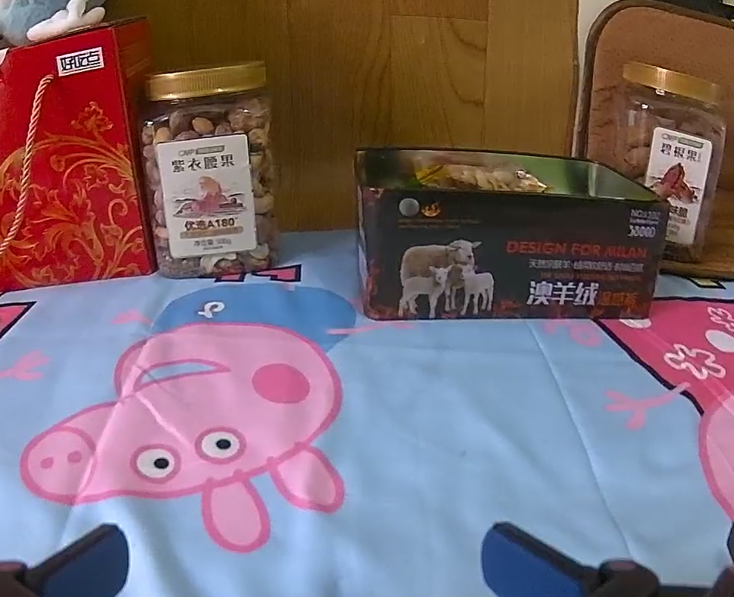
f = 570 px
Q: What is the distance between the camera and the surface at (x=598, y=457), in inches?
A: 9.5 inches
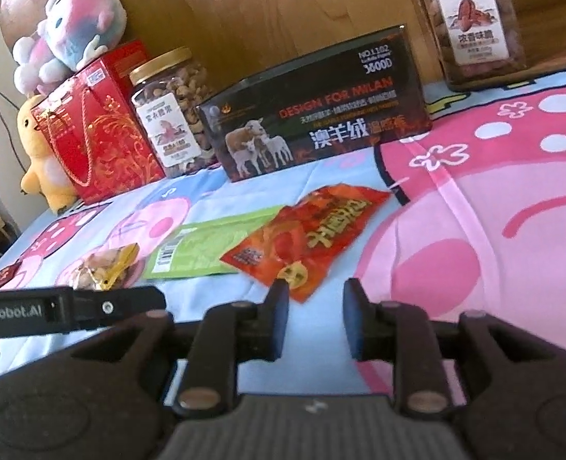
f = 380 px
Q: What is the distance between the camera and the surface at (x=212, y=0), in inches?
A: 18.6 inches
